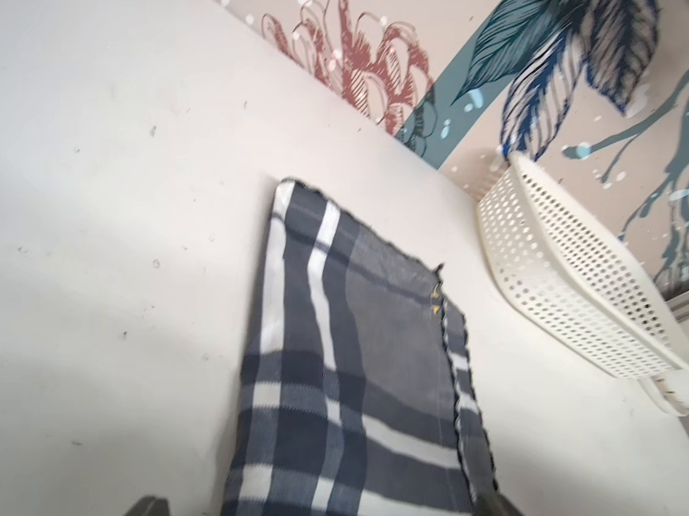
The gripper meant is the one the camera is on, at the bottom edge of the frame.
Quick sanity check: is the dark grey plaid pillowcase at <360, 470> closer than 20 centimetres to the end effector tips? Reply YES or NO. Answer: YES.
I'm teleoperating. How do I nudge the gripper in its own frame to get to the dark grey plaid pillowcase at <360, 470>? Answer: Right 2.0 centimetres, down 10.8 centimetres, forward 9.9 centimetres.
